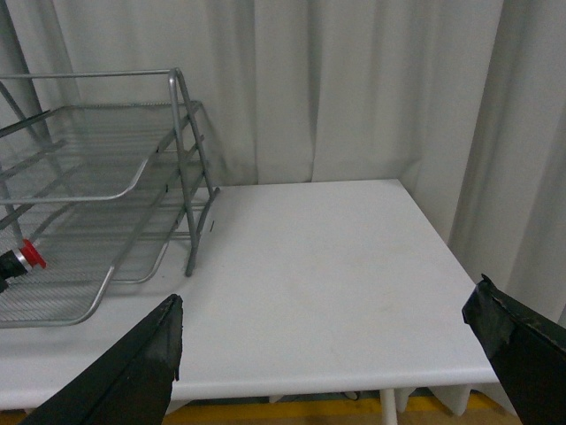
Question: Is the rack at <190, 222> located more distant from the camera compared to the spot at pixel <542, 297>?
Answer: no

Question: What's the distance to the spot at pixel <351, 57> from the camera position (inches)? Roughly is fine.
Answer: 26 in.

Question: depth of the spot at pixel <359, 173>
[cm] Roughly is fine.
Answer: 79 cm.

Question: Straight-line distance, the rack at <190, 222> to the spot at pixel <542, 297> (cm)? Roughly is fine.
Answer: About 76 cm apart.

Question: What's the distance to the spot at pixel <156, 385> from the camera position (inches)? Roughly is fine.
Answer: Approximately 3 in.

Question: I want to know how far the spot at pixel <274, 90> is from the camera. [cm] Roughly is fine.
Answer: 68 cm.

